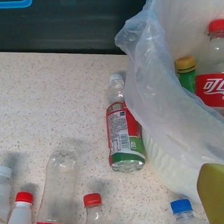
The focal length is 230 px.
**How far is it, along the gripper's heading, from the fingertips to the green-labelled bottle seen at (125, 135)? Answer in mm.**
265 mm forward.

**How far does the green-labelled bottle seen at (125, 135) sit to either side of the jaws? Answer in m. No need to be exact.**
Maybe 0.08 m to the right.

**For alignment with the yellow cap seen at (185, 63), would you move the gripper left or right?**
I'm going with right.

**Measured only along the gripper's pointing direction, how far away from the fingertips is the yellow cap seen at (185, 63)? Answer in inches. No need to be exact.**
12 in or so.

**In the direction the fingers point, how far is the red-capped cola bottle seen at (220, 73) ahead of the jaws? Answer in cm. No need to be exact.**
Roughly 22 cm.

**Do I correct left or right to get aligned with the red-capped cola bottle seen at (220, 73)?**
Easy: right.

